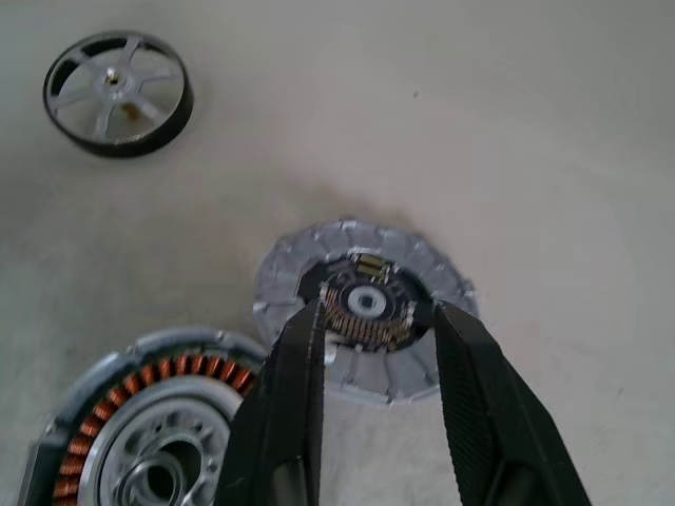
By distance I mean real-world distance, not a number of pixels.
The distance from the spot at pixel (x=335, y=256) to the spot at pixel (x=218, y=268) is 5.9 cm.
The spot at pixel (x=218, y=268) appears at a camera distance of 20.2 cm.
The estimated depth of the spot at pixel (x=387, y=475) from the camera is 14.6 cm.
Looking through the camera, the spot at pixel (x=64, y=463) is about 13.7 cm away.
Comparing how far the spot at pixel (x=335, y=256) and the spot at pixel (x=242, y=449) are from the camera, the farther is the spot at pixel (x=335, y=256).
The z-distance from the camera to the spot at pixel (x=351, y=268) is 18.3 cm.
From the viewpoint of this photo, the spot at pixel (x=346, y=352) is 14.8 cm away.
